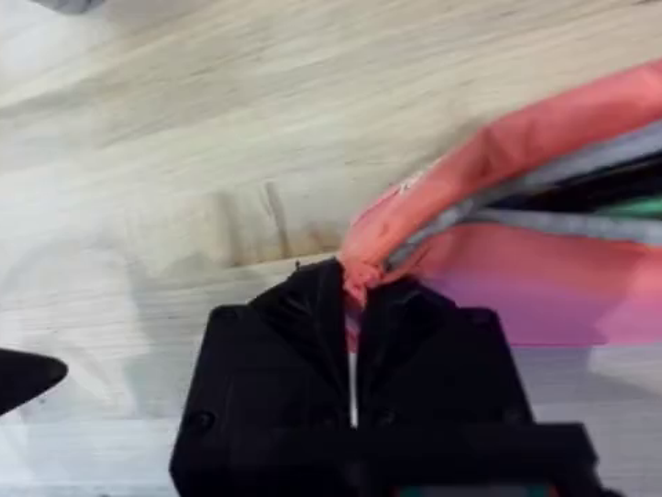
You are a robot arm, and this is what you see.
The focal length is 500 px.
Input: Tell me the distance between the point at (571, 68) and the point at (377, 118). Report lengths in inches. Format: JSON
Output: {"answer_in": 3.9}
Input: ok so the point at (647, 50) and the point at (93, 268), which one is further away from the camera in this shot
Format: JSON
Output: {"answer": "point at (93, 268)"}
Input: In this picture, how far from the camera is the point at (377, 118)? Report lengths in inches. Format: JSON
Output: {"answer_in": 10.7}
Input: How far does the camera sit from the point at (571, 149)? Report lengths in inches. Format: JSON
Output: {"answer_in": 7.8}
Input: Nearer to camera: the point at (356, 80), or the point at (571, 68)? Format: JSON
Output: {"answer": "point at (571, 68)"}
